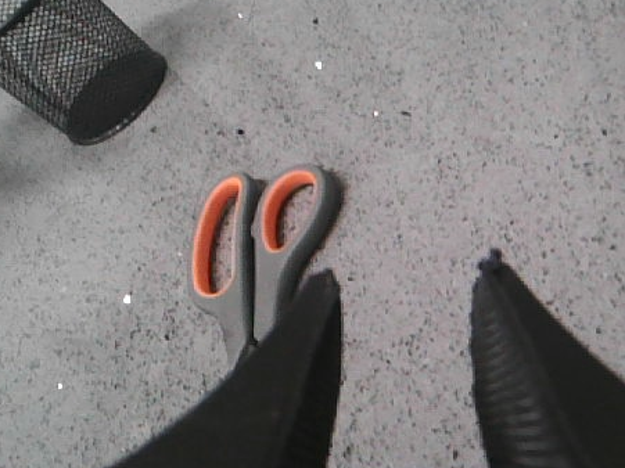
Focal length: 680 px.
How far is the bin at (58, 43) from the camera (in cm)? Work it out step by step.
Real span ~ 8.0 cm
Edge pixels: (10, 95), (106, 5)
Span in the image = sqrt((106 - 10)**2 + (95 - 5)**2) = 132 px
Distance = focal length * real span / span in the image = 680 * 8.0 / 132 = 41.2 cm
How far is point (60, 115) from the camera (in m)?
0.436
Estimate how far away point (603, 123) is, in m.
0.280
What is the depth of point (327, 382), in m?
0.093
